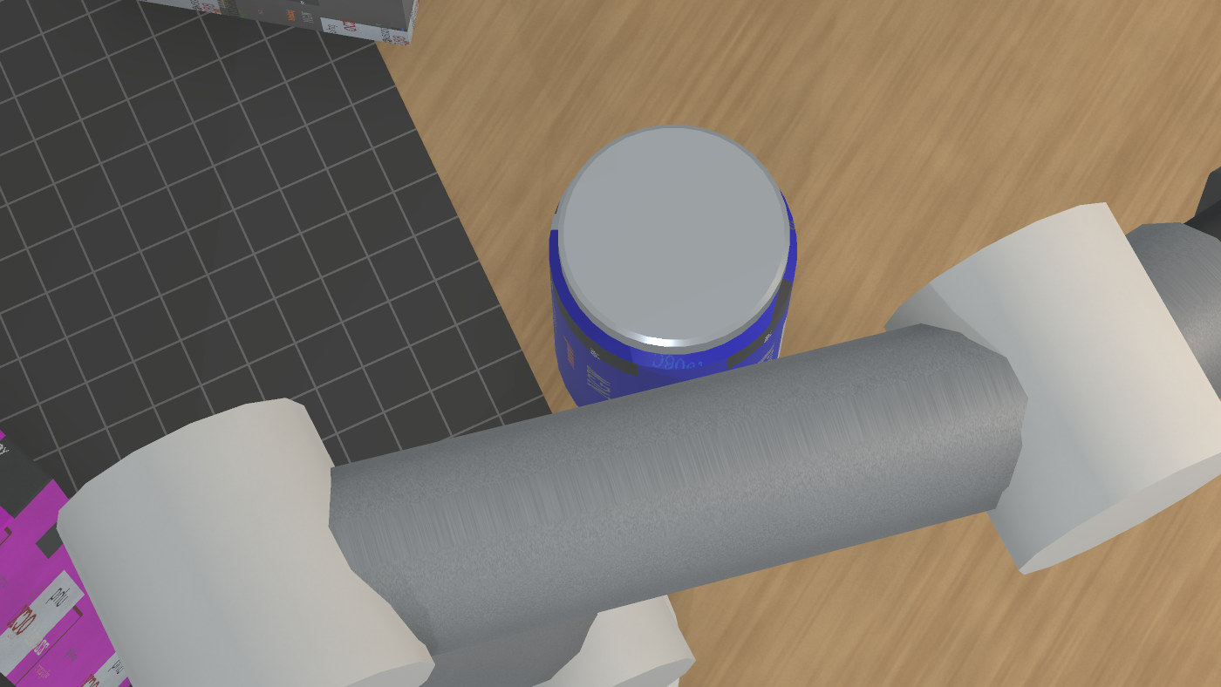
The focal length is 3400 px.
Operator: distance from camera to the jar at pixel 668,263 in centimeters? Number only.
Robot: 118
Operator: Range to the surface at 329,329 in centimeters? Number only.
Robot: 134
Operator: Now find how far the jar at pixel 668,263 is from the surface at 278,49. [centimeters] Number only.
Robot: 25
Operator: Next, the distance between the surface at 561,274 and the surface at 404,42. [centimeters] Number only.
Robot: 20
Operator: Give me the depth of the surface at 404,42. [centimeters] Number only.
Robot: 136
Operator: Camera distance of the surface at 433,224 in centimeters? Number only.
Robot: 135
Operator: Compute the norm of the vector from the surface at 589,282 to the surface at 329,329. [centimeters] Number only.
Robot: 19
